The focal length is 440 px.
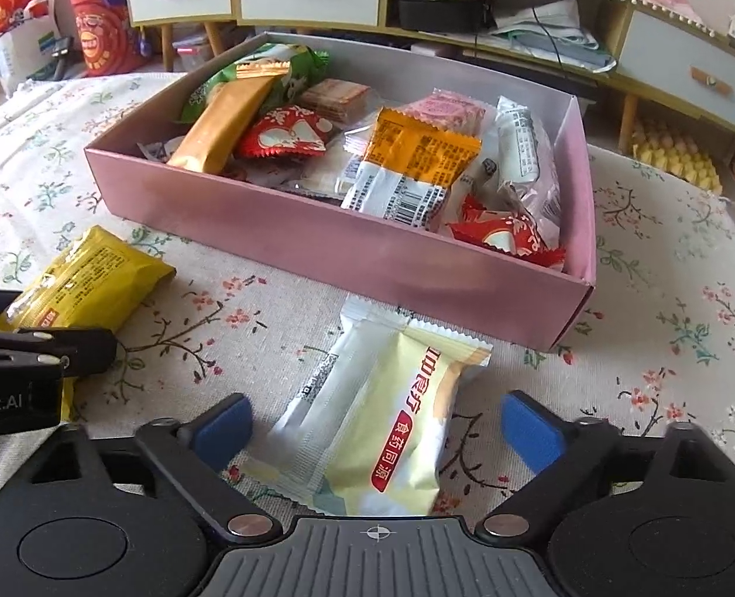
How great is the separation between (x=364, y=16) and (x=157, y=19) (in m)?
0.611

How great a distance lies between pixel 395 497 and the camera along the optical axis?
128 millimetres

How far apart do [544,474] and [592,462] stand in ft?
0.036

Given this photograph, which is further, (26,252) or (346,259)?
(26,252)

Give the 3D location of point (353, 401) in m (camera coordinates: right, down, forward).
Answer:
(-0.005, 0.035, 0.145)

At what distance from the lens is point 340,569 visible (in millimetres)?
48

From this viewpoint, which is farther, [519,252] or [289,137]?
[289,137]

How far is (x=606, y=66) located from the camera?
0.726 m

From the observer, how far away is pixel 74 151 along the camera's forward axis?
264 millimetres

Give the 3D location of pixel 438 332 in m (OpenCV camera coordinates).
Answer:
(0.027, 0.013, 0.165)

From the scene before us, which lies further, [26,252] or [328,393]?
[26,252]

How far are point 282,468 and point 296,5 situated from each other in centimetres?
104.4

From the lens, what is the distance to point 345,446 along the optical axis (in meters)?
0.136

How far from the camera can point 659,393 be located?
0.161m

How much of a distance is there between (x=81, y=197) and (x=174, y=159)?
8.3 cm

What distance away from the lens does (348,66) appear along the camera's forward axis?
0.980 ft

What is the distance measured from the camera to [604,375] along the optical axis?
0.551ft

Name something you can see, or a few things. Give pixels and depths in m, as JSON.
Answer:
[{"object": "pink box", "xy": [320, 240], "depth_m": 0.173}, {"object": "yellow snack packet", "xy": [86, 281], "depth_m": 0.159}]
